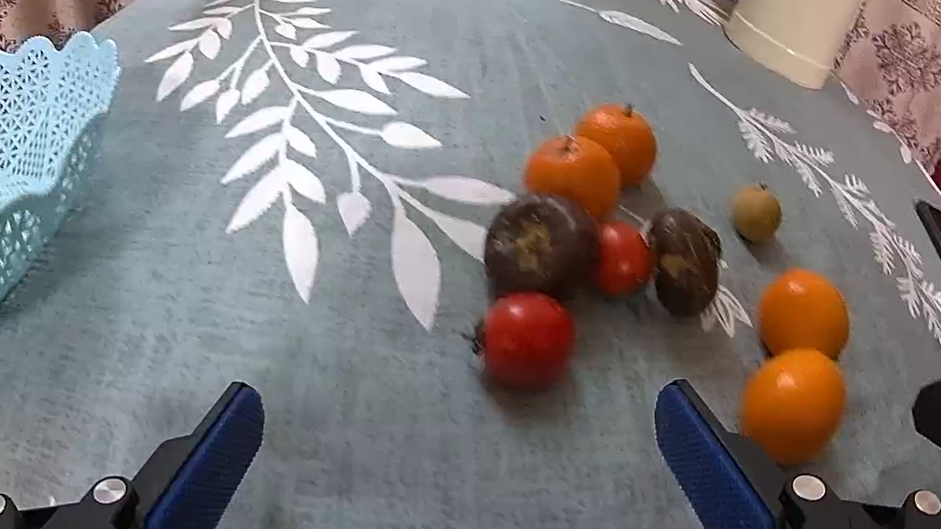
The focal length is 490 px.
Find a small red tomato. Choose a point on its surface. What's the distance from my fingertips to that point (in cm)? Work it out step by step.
Where the fingertips would meet: pixel (455, 378), depth ≈ 13.1 cm
Small red tomato: pixel (524, 337), depth ≈ 13.7 cm
Forward = object depth − fingertip depth = 13.7 − 13.1 = 0.6 cm
Right of the fingertips ≈ 2.0 cm
Down from the fingertips ≈ -1.0 cm
Distance = √(forward² + right² + down²) = √(0.6² + 2.0² + (-1.0)²) = 2.3 cm
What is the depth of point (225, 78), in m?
0.25
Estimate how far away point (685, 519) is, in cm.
11.9
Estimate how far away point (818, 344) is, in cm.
14.3
